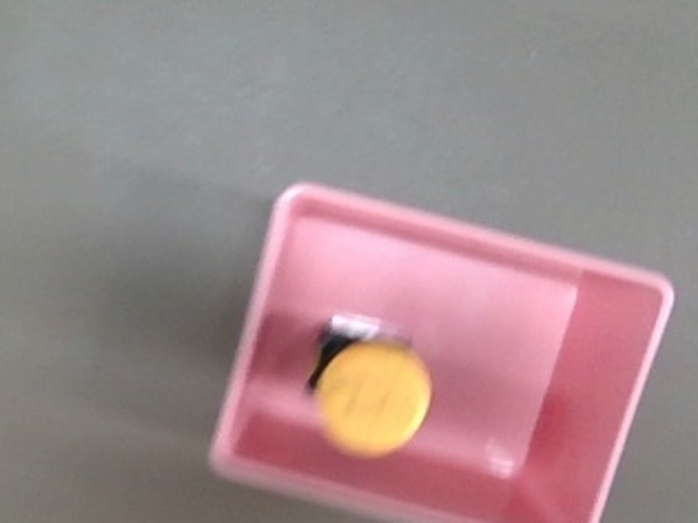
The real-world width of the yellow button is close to 4.1 cm.
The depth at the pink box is 33.4 cm.
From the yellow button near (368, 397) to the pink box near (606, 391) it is 10.2 cm.
